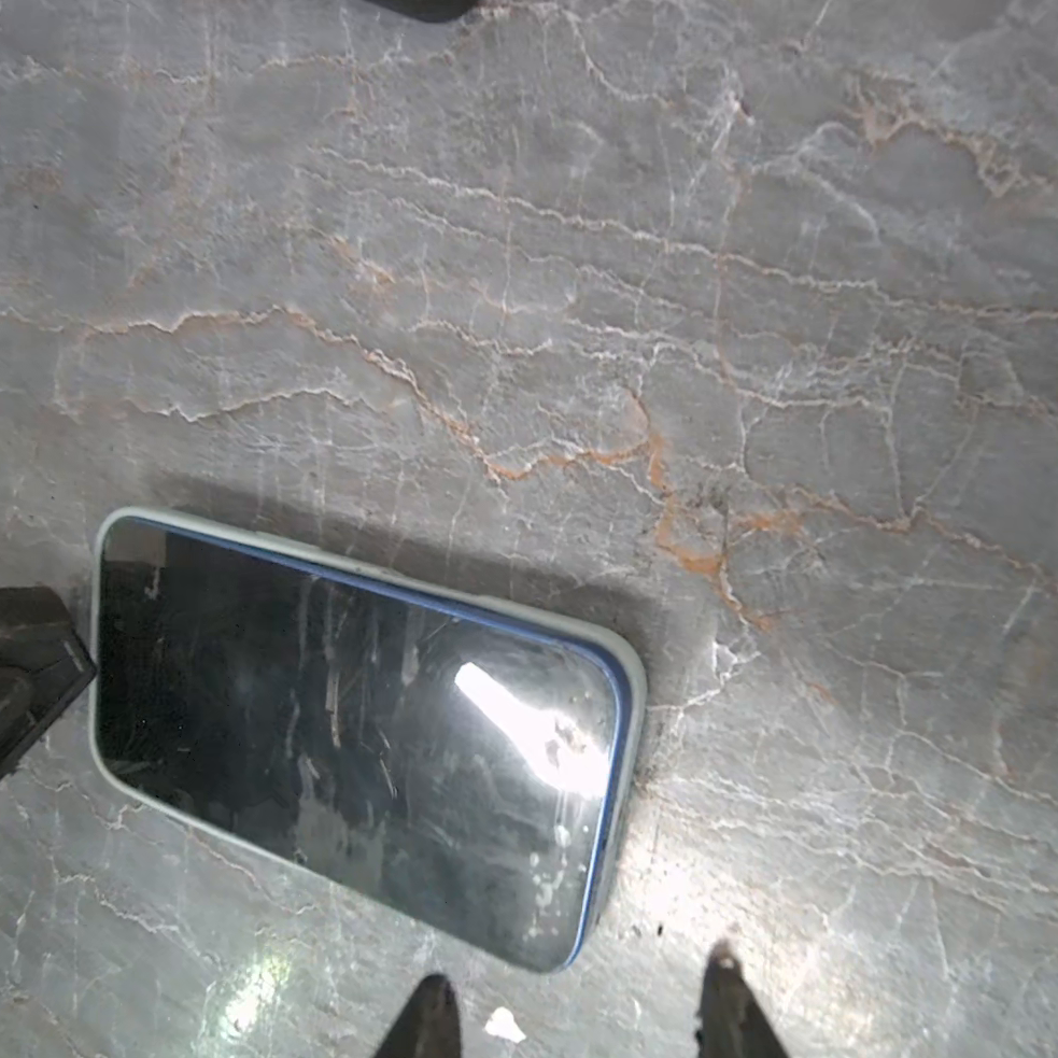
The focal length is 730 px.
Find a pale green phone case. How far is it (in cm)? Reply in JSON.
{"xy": [111, 743], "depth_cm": 20.1}
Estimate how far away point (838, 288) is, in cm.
14.2
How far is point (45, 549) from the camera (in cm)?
21.5
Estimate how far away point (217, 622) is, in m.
0.18
